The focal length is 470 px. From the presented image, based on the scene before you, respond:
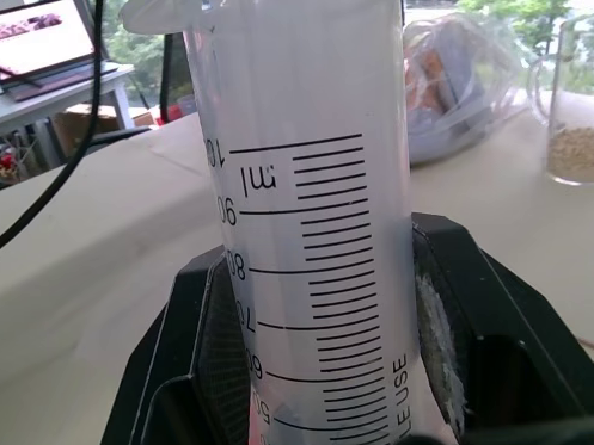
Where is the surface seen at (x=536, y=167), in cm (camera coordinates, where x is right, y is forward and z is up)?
(22.4, 45.4, 5.1)

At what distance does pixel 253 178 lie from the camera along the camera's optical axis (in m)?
0.072

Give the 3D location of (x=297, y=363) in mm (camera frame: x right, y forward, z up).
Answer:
(0, 78, -24)

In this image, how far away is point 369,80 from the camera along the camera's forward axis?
72mm

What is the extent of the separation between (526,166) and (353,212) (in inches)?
17.41

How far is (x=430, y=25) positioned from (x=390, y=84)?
45.9cm

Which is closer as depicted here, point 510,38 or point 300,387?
point 300,387

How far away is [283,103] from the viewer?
6.9 cm

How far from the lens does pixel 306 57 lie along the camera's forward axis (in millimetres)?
68

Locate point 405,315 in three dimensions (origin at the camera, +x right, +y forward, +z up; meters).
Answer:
(0.019, 0.082, -0.016)

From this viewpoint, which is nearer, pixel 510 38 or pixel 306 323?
pixel 306 323

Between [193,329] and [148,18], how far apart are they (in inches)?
2.03

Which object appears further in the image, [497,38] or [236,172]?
[497,38]

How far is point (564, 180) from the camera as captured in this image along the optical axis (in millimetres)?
425

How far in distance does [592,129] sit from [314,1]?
411 mm

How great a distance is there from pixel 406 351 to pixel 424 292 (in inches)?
0.49

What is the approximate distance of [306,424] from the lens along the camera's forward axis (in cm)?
8.2

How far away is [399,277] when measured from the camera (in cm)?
7.9

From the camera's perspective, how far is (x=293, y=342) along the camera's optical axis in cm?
7.7

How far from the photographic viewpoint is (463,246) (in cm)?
7.4
